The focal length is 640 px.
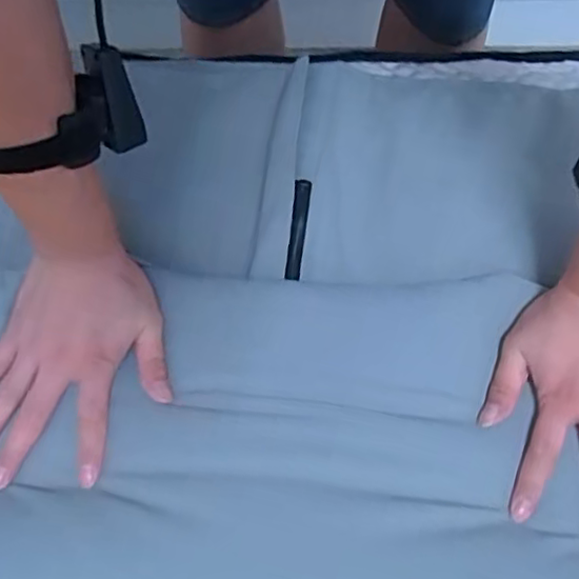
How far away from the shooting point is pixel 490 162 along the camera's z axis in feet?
1.845

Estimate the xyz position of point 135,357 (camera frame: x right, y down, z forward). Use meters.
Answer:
(-0.122, 0.055, 0.506)

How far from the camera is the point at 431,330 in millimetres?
524

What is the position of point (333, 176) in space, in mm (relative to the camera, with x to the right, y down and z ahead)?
(39, -96, 568)

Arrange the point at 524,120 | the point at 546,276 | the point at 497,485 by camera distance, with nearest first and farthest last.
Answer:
1. the point at 497,485
2. the point at 546,276
3. the point at 524,120

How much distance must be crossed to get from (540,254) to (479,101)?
159mm

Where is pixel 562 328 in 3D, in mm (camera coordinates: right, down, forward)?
(202, 31, 469)

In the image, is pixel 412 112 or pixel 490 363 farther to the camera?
pixel 412 112

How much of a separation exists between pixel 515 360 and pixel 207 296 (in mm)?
249

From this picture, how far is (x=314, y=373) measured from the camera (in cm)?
51.6

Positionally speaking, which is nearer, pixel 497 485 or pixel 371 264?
pixel 497 485

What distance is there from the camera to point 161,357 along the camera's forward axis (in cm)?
50.6

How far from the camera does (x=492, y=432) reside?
47.6 centimetres

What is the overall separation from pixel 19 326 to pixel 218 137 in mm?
245

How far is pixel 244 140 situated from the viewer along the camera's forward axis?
59.5 centimetres

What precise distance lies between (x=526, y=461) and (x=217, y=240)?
309mm

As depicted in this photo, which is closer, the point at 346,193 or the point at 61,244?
the point at 61,244

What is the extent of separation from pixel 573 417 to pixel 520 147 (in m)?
0.235

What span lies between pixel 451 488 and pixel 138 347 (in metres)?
0.263

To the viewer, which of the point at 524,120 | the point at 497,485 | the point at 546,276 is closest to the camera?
the point at 497,485

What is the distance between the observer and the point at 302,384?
1.681ft

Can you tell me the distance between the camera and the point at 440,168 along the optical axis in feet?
1.880

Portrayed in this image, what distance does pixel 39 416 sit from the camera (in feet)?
1.592
